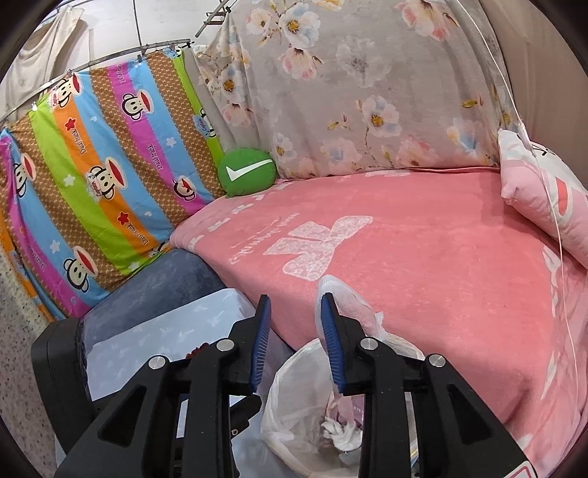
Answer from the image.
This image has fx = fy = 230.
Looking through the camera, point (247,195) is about 126.1 cm away.
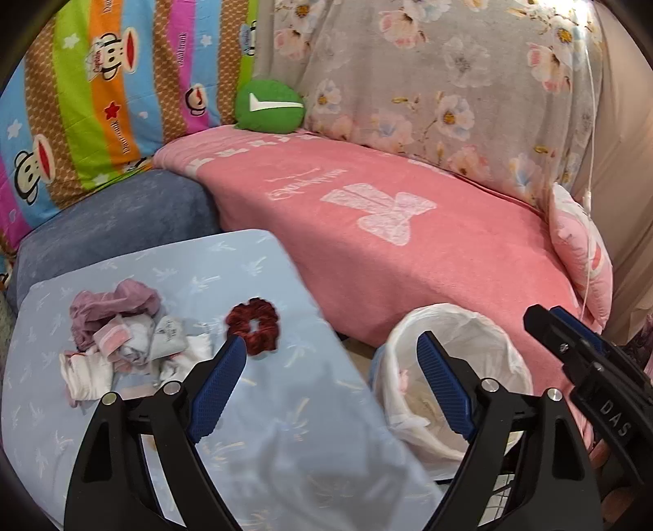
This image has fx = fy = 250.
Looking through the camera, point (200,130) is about 89.8 cm away.
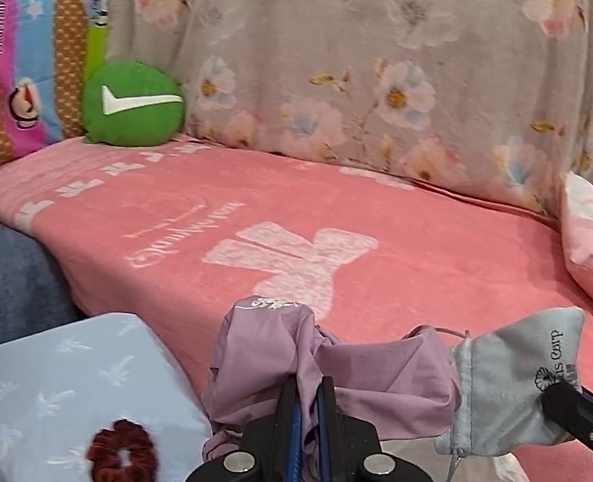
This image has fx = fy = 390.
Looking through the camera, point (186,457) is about 33.2 cm away.
